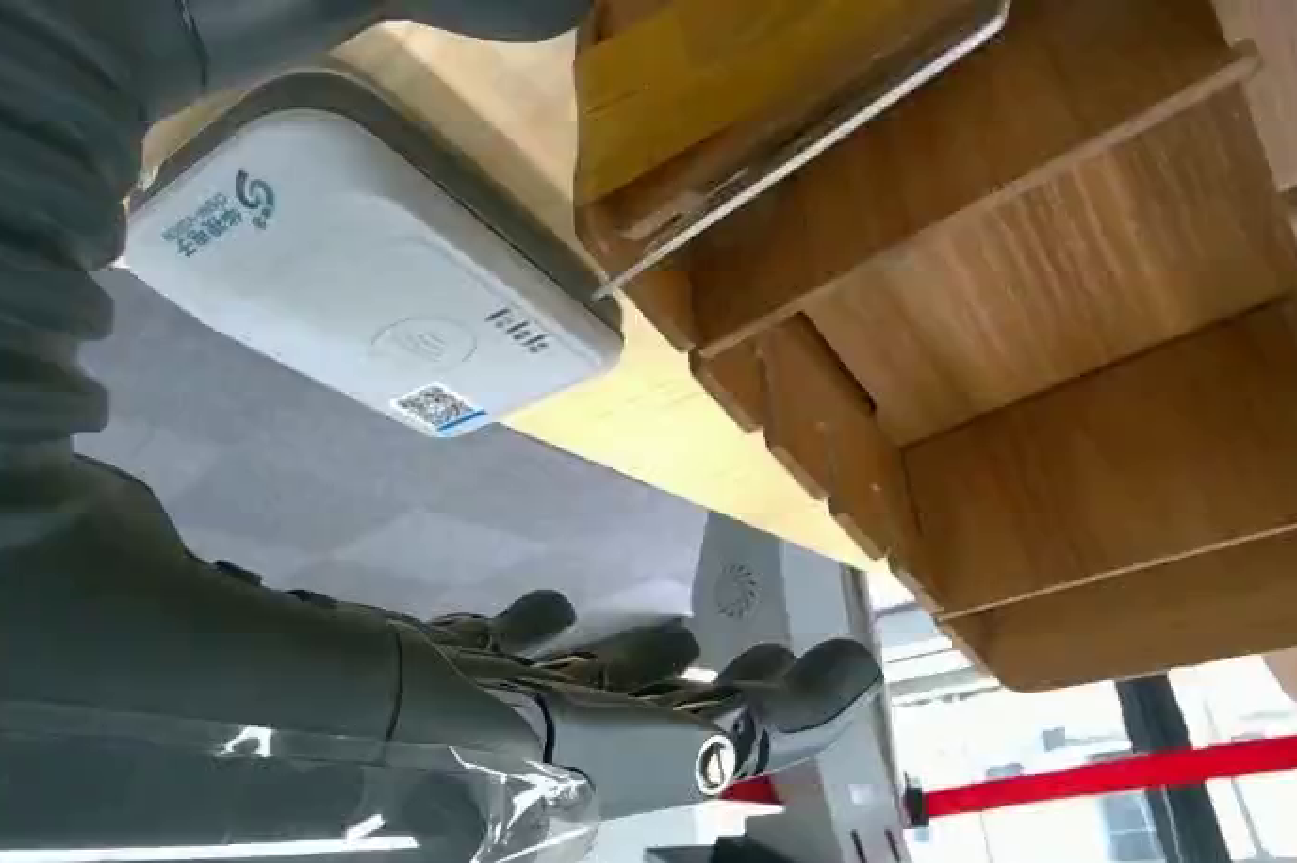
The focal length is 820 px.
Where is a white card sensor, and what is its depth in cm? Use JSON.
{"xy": [368, 283], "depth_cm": 22.3}
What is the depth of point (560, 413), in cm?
34.2
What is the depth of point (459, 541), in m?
2.338
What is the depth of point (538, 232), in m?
0.241
